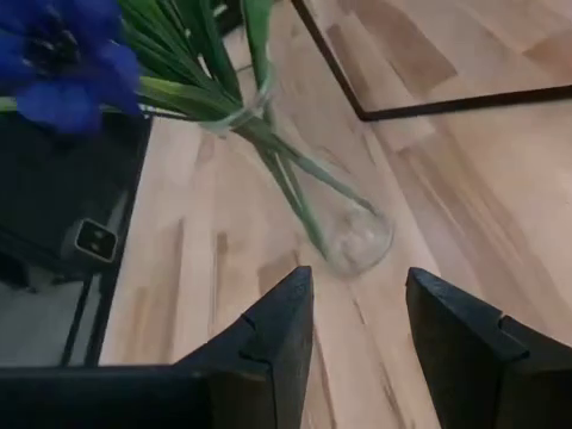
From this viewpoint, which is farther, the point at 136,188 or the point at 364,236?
the point at 136,188

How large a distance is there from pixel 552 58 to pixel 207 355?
0.33m

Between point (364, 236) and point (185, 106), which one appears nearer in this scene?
point (185, 106)

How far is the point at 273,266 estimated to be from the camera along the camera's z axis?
0.31 metres

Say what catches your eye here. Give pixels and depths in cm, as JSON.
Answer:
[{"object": "vase", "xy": [352, 240], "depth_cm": 28.2}]

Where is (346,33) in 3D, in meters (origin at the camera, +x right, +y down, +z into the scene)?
(0.075, -0.223, 0.468)

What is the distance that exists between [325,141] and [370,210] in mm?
108

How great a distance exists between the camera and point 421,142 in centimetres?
29.6

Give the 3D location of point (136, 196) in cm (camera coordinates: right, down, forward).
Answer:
(-19.5, -2.4, 53.1)

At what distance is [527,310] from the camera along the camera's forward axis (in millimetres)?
187

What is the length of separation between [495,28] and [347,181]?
0.637 ft

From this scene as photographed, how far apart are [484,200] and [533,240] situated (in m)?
0.04

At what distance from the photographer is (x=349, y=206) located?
30.2 centimetres

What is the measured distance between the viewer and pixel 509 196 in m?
0.23

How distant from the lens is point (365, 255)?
0.27 m

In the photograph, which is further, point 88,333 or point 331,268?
point 88,333

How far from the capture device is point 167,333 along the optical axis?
342 millimetres

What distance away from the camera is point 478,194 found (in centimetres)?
24.1
